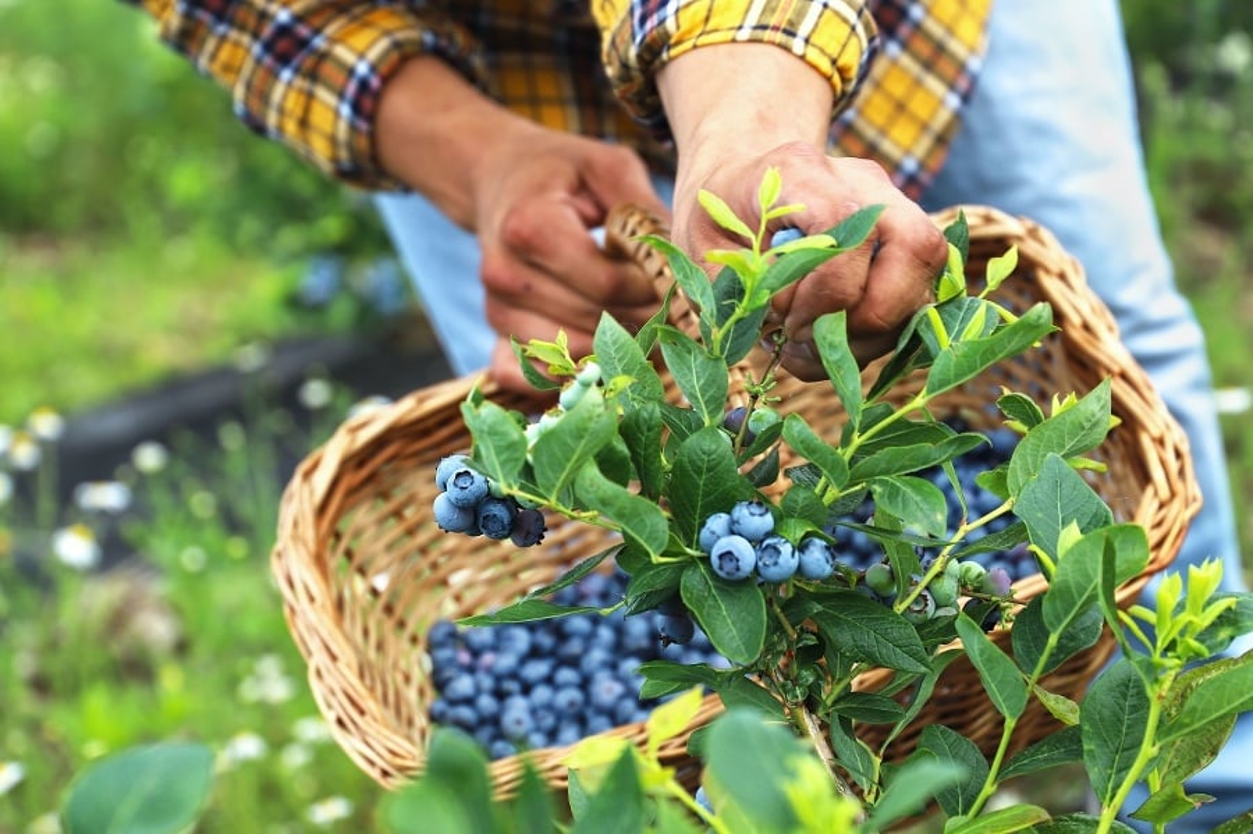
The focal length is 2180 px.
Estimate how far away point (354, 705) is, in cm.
89.6
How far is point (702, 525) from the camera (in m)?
0.69
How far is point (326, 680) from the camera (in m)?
0.90
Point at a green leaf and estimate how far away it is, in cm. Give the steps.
Location: (1113, 727)
Opposite edges: (1103, 805), (1122, 657)
Size in the image = √((1122 - 1103)² + (805 - 657)²) = 149 px
Physical size ≈ 4.6 cm
Depth = focal length · physical size / size in the image = 2180 · 4.6 / 149 = 67.3 cm
